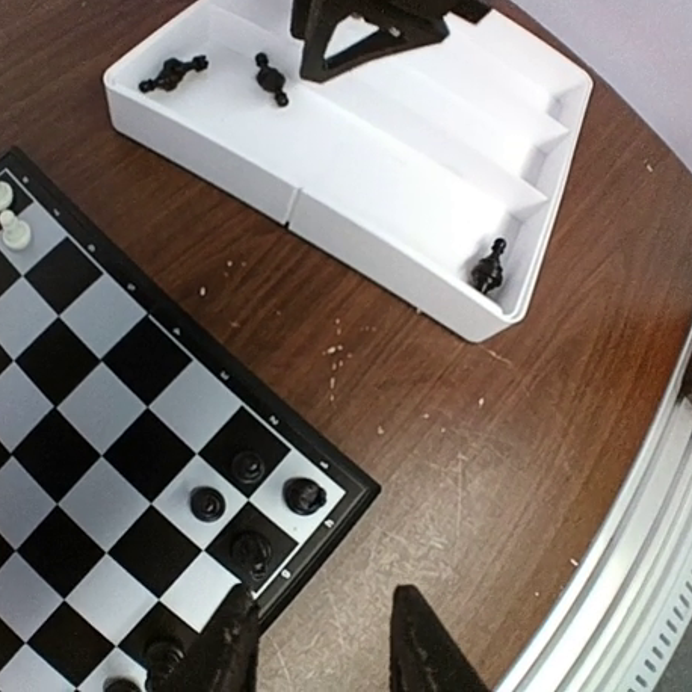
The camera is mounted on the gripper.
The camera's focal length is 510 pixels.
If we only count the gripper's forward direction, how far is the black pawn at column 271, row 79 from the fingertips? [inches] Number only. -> 11.0
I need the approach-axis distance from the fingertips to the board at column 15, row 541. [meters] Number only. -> 0.075
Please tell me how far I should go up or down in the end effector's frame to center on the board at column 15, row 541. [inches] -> 3.0 down
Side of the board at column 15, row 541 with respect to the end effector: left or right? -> left
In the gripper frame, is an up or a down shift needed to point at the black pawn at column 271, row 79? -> up
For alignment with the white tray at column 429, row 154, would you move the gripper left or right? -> right
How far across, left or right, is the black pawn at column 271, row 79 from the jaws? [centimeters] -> 3.6 to the left
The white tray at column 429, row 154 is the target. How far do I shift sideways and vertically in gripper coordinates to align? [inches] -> 2.7 to the right, 2.8 up
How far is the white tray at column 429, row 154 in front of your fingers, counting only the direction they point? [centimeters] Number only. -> 28.0
